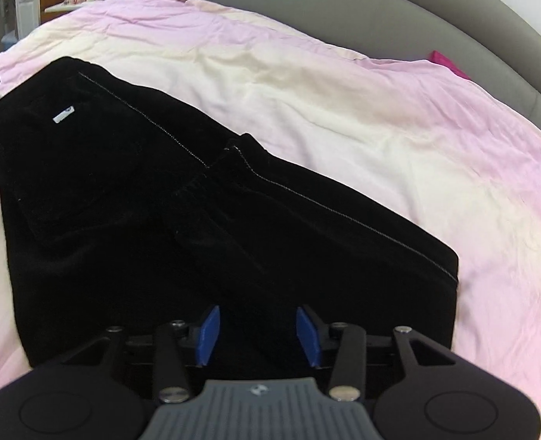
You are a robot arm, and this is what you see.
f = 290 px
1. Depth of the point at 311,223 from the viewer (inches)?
approx. 10.2 inches
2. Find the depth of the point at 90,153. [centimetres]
approx. 25.7 centimetres
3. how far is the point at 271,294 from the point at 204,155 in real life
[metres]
approx. 0.159 metres
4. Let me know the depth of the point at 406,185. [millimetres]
approx. 373 millimetres
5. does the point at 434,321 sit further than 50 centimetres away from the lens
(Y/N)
N
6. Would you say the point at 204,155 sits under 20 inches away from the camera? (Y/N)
Y
